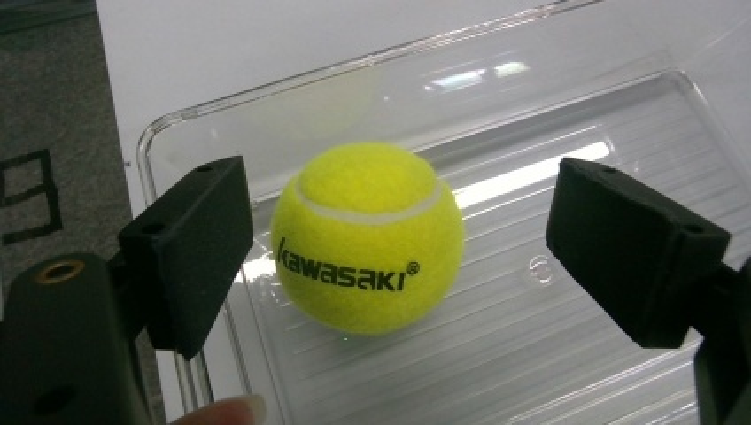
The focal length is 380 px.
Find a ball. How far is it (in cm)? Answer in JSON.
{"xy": [367, 238], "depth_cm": 11.2}
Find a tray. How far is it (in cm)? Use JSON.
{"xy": [567, 107], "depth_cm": 20.0}
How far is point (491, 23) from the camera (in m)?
0.21
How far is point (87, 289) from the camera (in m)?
0.06
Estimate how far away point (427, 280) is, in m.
0.12
